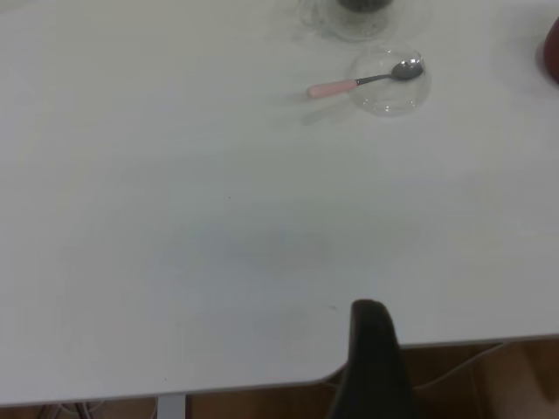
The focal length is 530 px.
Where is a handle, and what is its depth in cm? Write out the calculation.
Position in the image: (328, 89)
Opposite edges: (307, 93), (357, 85)
Apparent size = sqrt((357 - 307)**2 + (93 - 85)**2) = 51 px
Physical size ~ 5.4 cm
Distance = focal length * physical size / apparent size = 530 * 5.4 / 51 = 56.1 cm
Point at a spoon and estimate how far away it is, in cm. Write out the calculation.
Position in the image: (406, 70)
Opposite edges: (307, 90), (422, 67)
Apparent size = sqrt((422 - 307)**2 + (90 - 67)**2) = 117 px
Physical size ~ 12.6 cm
Distance = focal length * physical size / apparent size = 530 * 12.6 / 117 = 57.1 cm
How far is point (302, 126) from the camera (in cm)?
55.3
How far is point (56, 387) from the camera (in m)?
0.441
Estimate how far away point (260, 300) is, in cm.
47.1
